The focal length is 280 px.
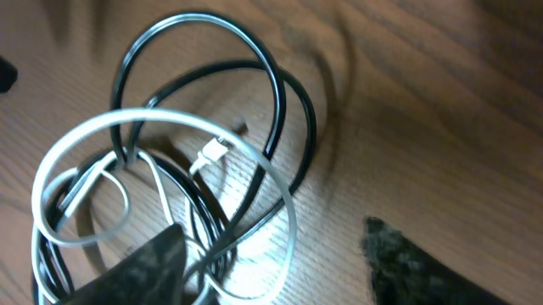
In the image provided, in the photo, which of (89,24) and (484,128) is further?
(89,24)

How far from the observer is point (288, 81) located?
0.482 ft

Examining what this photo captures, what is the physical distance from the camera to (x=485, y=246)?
0.439 ft

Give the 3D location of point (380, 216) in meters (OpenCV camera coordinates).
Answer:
(0.059, 0.034, 0.145)

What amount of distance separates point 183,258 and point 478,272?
5.59 inches

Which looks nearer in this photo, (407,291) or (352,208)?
(407,291)

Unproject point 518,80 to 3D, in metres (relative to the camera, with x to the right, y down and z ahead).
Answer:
(0.113, -0.032, 0.124)

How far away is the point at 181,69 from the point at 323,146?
0.311ft

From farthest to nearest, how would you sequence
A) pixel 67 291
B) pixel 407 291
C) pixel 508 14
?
pixel 67 291, pixel 508 14, pixel 407 291

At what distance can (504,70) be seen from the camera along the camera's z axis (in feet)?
0.409

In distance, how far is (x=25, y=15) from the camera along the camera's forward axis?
0.617 feet

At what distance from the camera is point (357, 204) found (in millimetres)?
147

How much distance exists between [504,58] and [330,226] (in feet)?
0.377

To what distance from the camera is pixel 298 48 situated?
0.479ft

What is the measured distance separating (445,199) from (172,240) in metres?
0.128

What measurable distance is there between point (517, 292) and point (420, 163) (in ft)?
0.252

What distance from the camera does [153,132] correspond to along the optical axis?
17.3cm

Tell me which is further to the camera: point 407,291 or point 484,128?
point 484,128

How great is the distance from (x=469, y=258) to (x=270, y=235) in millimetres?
103

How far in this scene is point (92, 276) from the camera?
197 mm

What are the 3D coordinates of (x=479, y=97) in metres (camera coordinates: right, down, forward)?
(0.099, -0.026, 0.128)

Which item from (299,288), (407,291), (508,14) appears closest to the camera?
(407,291)

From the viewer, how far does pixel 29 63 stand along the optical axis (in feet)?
0.628
